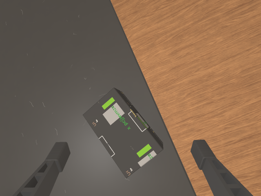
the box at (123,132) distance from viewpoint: 18 cm
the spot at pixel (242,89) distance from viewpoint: 73 cm
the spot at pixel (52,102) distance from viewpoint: 25 cm
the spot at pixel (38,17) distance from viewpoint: 28 cm
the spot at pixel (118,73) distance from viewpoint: 23 cm
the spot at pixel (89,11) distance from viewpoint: 26 cm
